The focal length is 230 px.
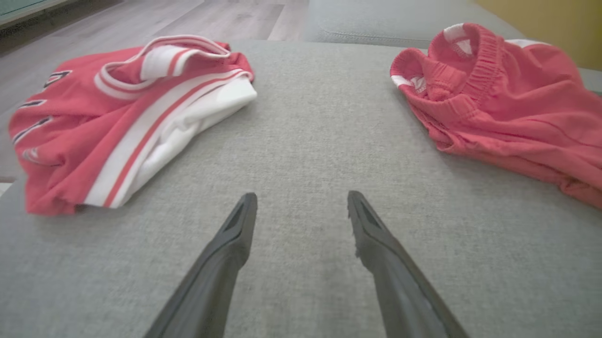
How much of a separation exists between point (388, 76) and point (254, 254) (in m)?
0.23

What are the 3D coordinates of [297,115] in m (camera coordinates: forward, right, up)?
(0.203, -0.003, 0.056)

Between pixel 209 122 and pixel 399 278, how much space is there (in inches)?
6.94

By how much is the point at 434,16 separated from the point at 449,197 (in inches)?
22.87

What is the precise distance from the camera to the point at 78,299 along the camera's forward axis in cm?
11.7

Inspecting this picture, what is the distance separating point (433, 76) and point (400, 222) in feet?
0.40

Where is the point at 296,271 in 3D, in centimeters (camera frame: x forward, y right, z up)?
(12.5, -0.3, -5.0)

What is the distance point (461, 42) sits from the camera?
0.18 m

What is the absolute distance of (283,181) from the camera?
0.16 metres

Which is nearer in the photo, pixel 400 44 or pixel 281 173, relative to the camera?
pixel 281 173

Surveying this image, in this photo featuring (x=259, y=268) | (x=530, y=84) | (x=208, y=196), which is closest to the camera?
(x=259, y=268)

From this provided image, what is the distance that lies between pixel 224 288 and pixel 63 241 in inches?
5.52

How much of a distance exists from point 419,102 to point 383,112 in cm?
3.1

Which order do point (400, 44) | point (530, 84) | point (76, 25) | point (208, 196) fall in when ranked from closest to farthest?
point (208, 196) → point (530, 84) → point (400, 44) → point (76, 25)

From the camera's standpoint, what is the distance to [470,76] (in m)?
0.17

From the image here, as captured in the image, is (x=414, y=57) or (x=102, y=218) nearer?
(x=102, y=218)

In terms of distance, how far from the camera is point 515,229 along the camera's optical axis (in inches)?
5.39

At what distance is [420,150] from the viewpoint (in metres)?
0.18

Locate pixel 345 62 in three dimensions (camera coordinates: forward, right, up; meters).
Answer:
(0.282, 0.054, 0.145)

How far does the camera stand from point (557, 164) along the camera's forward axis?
0.14 meters

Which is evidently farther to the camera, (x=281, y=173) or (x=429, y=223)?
(x=281, y=173)

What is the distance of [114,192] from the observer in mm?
136

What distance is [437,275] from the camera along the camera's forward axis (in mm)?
123
